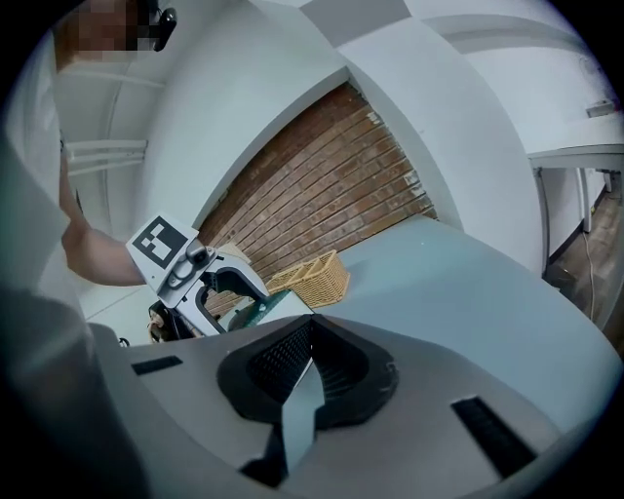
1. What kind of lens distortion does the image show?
Strong fisheye distortion with dark corners
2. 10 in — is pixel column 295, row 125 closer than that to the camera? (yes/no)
No.
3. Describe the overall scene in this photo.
A wide fisheye view from a gripper shows a pale blue-green tabletop with a woven basket on it, next to a brick wall framed by white walls. On the left, a person stands by the table, and another gripper device with a black-and-white square marker is near their arm. A doorway is visible on the right.
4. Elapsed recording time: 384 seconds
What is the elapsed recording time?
384 seconds
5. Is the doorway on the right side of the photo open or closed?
The doorway is open, with a floor visible beyond it.
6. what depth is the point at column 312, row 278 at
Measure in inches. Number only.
13
